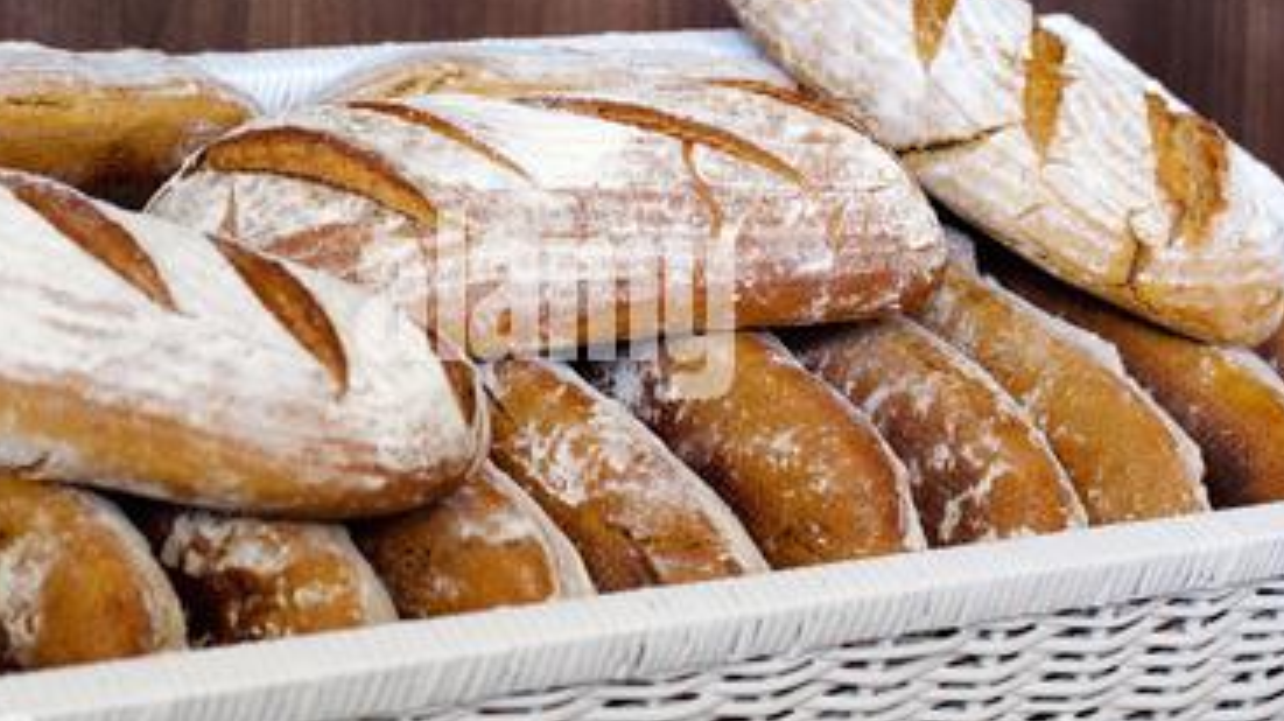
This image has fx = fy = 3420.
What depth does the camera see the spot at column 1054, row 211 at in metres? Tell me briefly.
Approximately 1.41 m.
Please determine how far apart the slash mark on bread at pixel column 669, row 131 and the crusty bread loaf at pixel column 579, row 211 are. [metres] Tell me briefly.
Around 0.06 m, point to point.
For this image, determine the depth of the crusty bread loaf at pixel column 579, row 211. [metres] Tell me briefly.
Somewhere near 1.30 m.
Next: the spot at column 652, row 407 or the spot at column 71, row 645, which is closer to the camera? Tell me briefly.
The spot at column 71, row 645 is closer.
